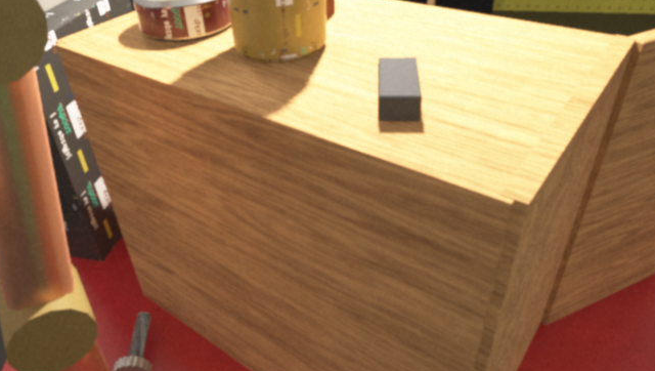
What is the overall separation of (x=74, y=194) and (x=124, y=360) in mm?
218

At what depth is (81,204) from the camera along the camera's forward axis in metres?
0.621

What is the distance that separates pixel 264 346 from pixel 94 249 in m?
0.309

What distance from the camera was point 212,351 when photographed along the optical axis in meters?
0.568

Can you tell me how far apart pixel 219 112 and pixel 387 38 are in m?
0.156

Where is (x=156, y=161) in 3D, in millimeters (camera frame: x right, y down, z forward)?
(-148, -21, 437)

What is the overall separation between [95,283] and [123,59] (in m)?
0.361

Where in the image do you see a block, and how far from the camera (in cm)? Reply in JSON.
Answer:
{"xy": [398, 89], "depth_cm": 30.9}

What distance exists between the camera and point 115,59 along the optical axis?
404 millimetres

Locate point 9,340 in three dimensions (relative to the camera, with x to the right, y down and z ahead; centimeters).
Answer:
(-20.8, 10.1, 32.6)

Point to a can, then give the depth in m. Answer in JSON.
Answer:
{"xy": [182, 7], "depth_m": 0.409}

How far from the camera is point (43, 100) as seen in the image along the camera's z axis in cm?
53.9

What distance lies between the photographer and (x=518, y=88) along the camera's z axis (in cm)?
34.1

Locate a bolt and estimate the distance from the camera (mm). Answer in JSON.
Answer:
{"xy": [135, 364], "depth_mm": 513}

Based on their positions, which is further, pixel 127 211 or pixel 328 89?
pixel 127 211

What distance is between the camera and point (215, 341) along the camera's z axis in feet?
1.864

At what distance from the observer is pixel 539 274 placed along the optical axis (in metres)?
0.404

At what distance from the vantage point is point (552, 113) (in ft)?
1.032
